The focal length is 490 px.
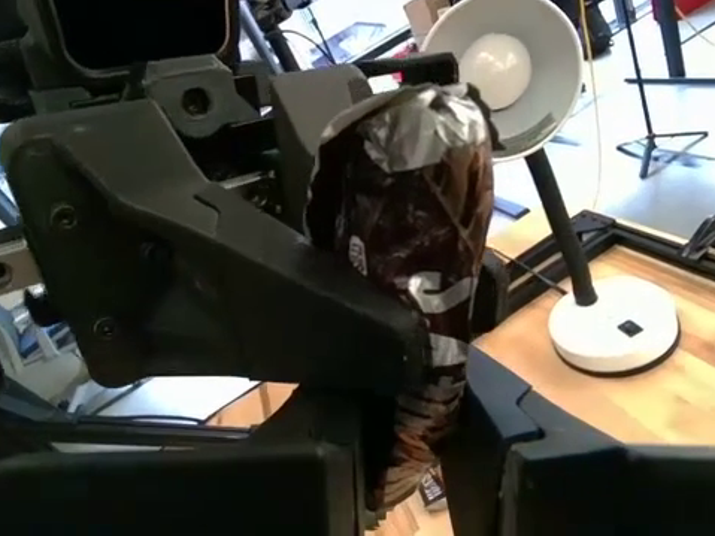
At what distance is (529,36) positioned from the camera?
14.65 inches

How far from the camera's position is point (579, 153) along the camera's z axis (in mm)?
2772

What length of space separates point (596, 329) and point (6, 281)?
20.70 inches

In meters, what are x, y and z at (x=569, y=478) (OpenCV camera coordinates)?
(0.020, 0.020, 0.046)

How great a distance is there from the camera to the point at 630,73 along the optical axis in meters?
3.176

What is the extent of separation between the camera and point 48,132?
87mm

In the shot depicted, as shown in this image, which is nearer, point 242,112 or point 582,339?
point 242,112

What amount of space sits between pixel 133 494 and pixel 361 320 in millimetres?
38

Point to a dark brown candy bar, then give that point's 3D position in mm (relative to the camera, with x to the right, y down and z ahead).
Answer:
[412, 254], at (8, -2, 68)

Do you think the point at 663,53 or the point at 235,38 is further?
the point at 663,53

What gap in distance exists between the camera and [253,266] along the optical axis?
0.248ft

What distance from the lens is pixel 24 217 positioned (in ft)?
0.287

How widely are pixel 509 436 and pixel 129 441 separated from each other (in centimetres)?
56.5

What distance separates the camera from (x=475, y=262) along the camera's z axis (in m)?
0.069

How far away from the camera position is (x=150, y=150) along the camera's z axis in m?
0.092

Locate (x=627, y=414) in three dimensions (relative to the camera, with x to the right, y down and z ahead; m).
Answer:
(0.253, 0.137, 0.449)

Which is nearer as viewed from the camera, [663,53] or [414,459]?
[414,459]
